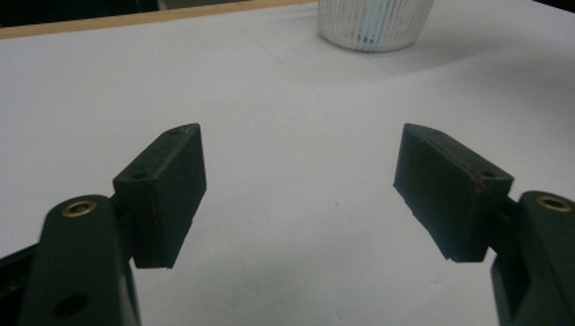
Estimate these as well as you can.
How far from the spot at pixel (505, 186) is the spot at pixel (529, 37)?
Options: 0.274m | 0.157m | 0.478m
0.478m

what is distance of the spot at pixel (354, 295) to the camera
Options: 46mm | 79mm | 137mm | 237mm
137mm

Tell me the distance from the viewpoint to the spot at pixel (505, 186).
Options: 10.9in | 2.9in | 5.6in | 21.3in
2.9in

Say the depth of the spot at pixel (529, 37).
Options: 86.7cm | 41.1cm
41.1cm

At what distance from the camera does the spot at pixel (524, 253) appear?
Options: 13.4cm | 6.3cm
6.3cm

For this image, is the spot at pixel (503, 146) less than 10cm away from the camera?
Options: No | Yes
No

